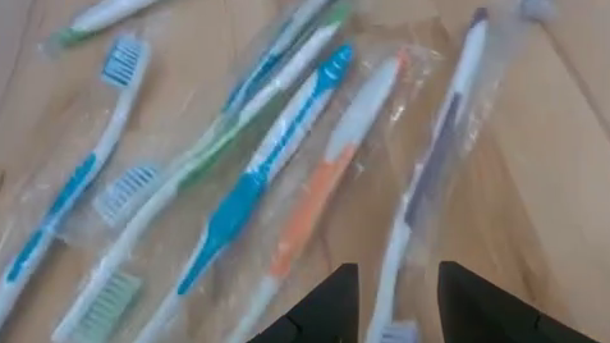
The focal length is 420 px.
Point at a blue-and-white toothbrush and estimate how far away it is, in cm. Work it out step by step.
Position in the image: (229, 218)
Opposite edges: (221, 201), (248, 220)
Span in pixels = √((248 − 221)² + (220 − 201)²) = 33 px
True span ≈ 1.3 cm
Depth = focal length × true span / span in pixels = 420 × 1.3 / 33 = 16.5 cm
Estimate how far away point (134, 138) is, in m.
0.192
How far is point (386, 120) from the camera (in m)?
0.182
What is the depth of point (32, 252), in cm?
16.4
